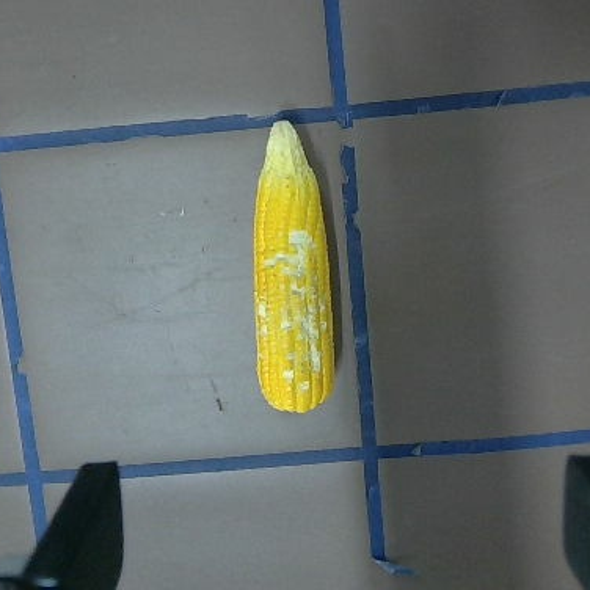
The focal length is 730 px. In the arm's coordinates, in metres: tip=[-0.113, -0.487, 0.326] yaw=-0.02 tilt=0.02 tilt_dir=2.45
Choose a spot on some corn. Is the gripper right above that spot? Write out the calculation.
Corn: at (292, 251)
Where the gripper would land: (313, 265)
Offset right in the image: about -0.012 m
Offset up in the image: about 0.009 m
Image right, in the arm's axes = (cos(yaw), sin(yaw)) = (cos(-0.02), sin(-0.02)) = (1.000, -0.020)
Image up, in the arm's axes = (-sin(yaw), cos(yaw)) = (0.020, 1.000)
Move = offset right * image right + offset up * image up = -0.012 * (1.000, -0.020) + 0.009 * (0.020, 1.000) = (-0.012, 0.009) m
Target = tip + move = (-0.113, -0.487) + (-0.012, 0.009) = (-0.125, -0.478) m
Length of the move = sqrt((-0.012)^2 + 0.009^2) = 0.015 m
Lined up (within 0.02 m)? 0.015 < 0.02, so yes
